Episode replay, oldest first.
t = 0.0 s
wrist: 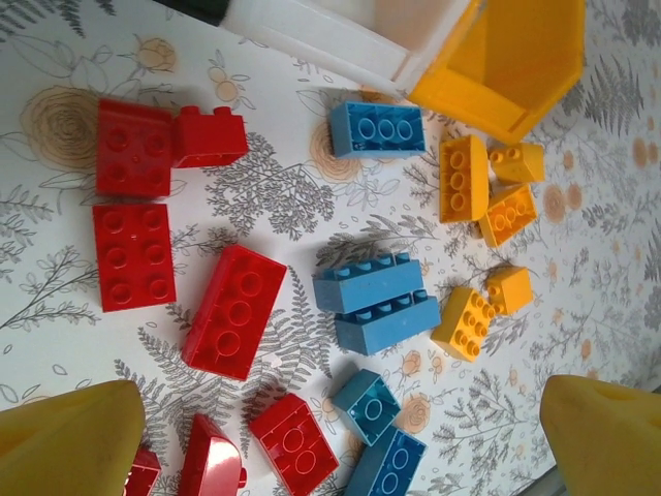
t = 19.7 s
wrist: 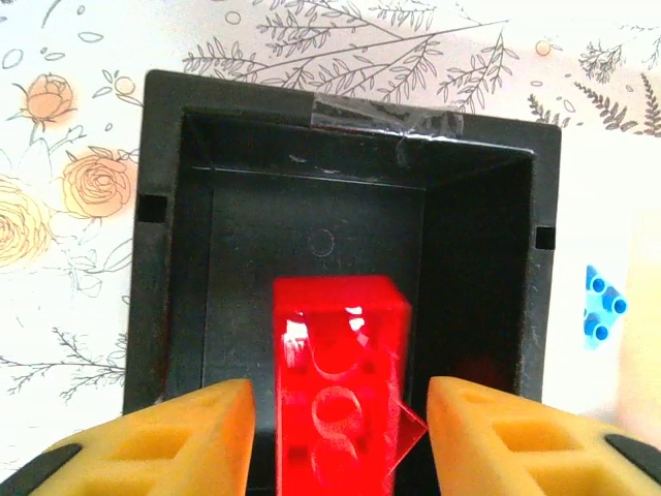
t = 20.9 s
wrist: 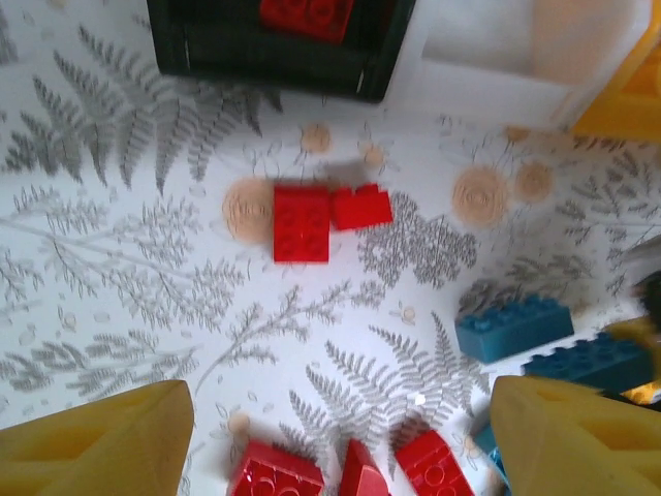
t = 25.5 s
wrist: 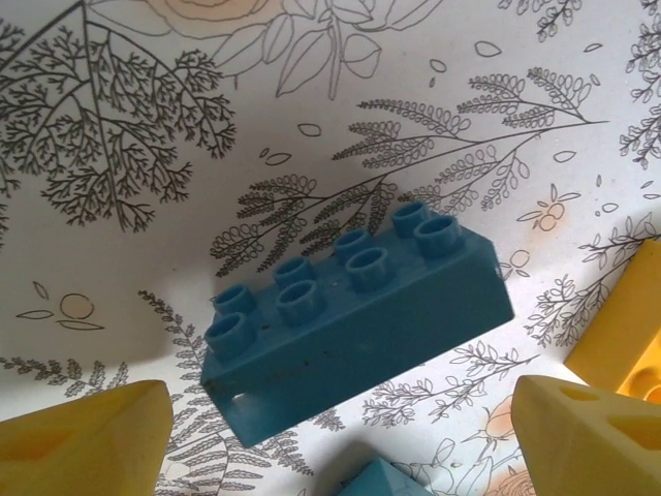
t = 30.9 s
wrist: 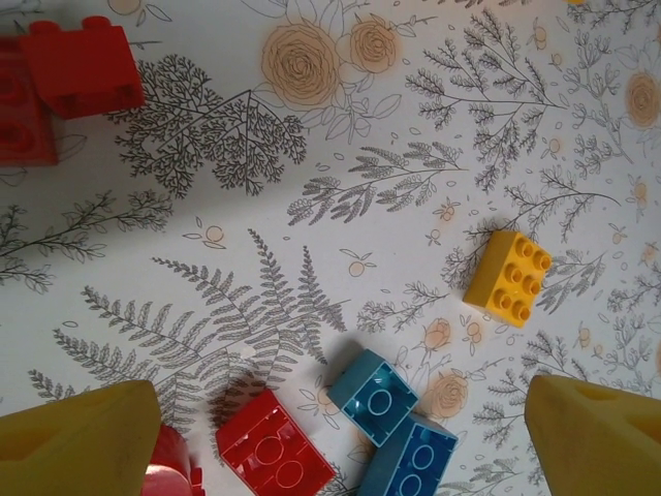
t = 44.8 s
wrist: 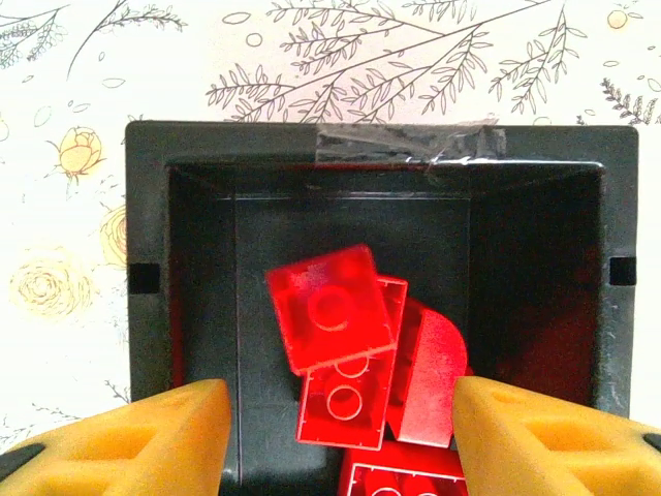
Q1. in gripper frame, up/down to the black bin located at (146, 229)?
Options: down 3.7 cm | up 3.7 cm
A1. up 3.7 cm

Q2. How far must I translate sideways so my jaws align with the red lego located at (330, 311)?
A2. left 0.3 cm

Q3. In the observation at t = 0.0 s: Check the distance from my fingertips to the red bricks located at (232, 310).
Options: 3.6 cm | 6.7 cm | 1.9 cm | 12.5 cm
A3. 12.5 cm

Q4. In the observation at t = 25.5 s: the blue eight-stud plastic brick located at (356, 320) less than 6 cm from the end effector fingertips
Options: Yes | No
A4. Yes

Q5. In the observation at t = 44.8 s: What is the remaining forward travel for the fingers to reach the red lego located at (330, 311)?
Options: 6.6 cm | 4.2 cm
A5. 4.2 cm

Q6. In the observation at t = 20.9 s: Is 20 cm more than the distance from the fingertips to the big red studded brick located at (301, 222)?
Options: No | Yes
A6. Yes

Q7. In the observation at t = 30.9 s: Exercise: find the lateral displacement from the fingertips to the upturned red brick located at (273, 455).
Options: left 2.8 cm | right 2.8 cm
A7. left 2.8 cm

